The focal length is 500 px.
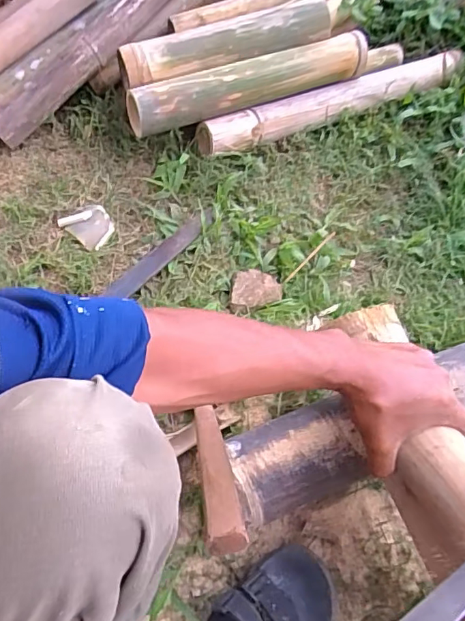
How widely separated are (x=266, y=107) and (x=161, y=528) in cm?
79.4

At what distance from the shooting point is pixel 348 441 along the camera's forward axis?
57.8 centimetres

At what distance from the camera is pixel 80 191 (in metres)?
0.82

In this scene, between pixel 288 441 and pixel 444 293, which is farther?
pixel 444 293

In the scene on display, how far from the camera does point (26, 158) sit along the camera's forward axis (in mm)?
840

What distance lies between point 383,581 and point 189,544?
0.23m

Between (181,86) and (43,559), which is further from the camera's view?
(181,86)

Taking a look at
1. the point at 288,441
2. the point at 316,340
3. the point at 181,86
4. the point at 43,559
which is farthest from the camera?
the point at 181,86

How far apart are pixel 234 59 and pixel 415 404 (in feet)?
2.13

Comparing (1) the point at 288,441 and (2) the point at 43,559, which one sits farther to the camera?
(1) the point at 288,441

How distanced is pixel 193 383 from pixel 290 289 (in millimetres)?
443

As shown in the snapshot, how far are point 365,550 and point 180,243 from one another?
49.6 centimetres

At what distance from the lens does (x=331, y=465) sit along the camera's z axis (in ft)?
1.86

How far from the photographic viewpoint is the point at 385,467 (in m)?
0.47

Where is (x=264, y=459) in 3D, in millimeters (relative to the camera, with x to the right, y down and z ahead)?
(35, 166, 551)

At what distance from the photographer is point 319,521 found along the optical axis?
0.60m

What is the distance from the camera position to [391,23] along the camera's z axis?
3.360 feet

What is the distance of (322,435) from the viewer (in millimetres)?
576

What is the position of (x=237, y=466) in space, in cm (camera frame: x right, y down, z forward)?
(0.5, 17.2, 54.3)

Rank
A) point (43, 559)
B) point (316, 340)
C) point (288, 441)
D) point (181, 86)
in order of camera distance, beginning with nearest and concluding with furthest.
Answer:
1. point (43, 559)
2. point (316, 340)
3. point (288, 441)
4. point (181, 86)

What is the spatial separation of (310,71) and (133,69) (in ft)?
0.98

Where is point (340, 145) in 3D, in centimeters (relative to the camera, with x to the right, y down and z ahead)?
(19.1, -29.5, 92.0)

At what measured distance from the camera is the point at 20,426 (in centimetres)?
20.9
